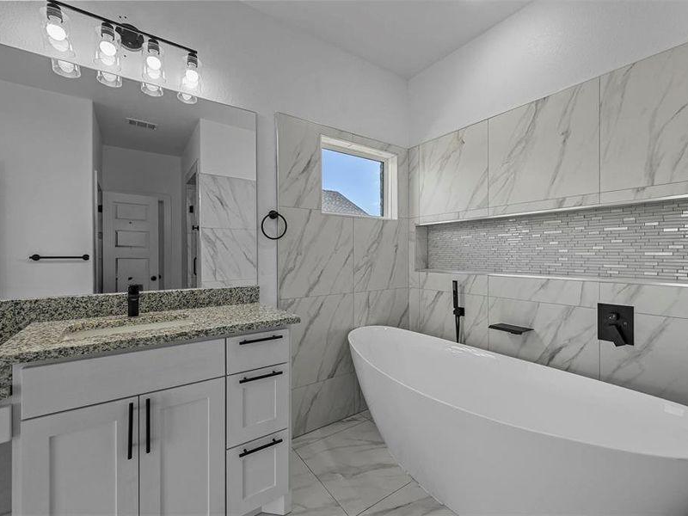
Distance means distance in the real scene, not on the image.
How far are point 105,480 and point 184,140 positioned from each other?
1.66 m

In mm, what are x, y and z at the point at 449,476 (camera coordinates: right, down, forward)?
(494, 1023, 1542)

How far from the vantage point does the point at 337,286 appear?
2.49 m

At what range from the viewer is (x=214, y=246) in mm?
1997

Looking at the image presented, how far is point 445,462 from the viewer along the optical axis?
1.53 m

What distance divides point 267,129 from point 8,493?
7.44ft

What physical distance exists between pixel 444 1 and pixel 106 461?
2.95 meters

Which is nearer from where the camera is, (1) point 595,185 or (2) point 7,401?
(2) point 7,401

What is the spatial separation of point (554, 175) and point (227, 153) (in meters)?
2.00

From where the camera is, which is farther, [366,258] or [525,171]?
[366,258]

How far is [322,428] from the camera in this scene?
2438mm

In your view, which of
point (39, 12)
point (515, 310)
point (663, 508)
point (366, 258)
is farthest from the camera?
point (366, 258)

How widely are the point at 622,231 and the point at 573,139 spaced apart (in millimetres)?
590

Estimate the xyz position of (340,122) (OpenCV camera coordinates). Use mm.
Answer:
(-30, -1048, 2547)

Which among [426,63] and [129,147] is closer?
[129,147]

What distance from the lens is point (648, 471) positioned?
1.02 meters

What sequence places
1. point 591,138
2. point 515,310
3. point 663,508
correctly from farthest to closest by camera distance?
point 515,310 > point 591,138 > point 663,508

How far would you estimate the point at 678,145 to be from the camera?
1.54 meters

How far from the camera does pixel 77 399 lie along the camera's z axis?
45.0 inches

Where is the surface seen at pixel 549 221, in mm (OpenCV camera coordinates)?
(1362, -241, 2172)

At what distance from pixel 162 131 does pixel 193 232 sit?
0.58 metres

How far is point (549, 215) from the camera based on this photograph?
85.4 inches

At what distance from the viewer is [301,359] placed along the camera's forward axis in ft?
7.68
